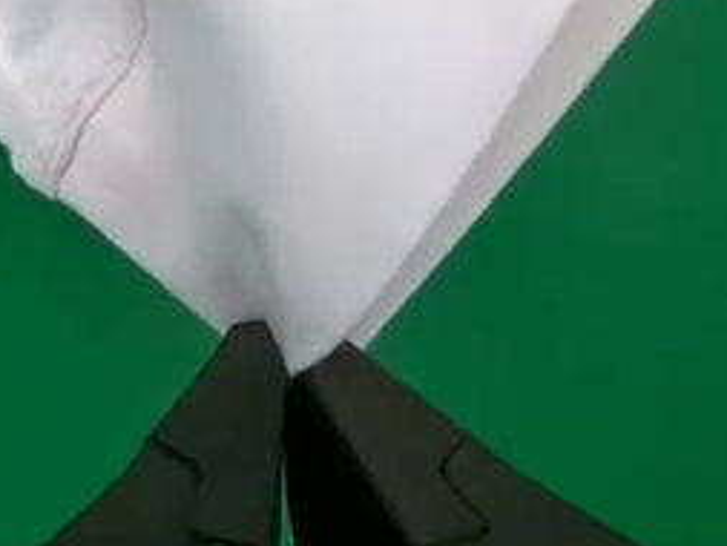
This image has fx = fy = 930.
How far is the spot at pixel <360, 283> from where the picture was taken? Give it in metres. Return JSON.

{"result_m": 0.110}

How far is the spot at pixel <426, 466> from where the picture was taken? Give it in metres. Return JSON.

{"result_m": 0.072}

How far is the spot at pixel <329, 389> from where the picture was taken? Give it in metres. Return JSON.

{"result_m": 0.086}

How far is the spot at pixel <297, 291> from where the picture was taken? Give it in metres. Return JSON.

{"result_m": 0.108}

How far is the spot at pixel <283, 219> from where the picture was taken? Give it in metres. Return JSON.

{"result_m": 0.108}

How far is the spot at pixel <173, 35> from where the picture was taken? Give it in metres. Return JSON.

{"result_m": 0.106}

